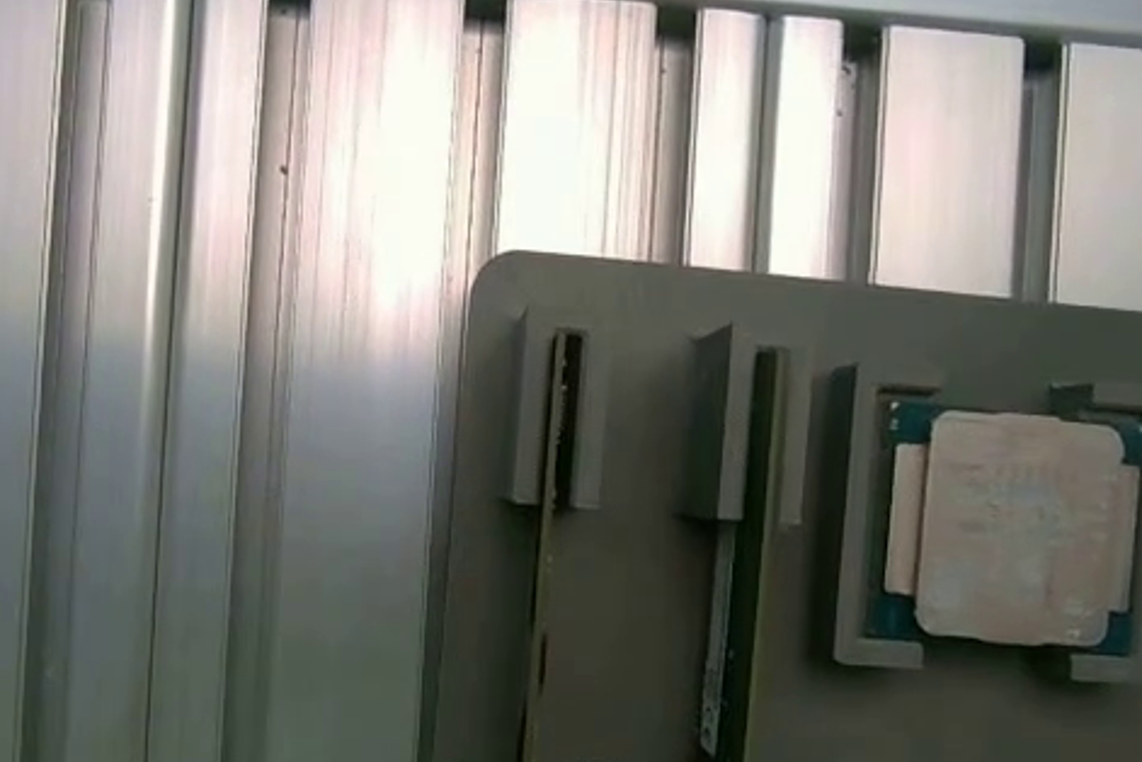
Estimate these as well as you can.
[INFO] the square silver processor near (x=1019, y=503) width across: 4.8 cm
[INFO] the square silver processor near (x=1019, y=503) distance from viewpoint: 17.9 cm
